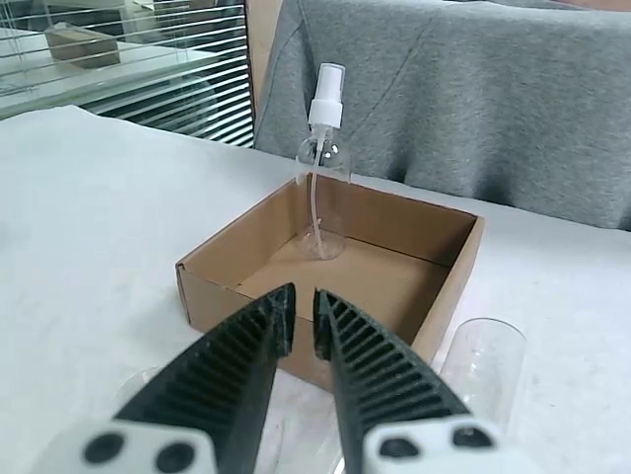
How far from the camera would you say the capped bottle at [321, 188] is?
345 mm.

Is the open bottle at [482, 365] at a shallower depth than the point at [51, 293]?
yep

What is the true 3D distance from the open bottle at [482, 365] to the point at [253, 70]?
Best guess: 984 mm.

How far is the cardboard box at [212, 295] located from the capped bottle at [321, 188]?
Estimated: 126 mm.

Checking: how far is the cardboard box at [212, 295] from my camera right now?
Its depth is about 266 mm.

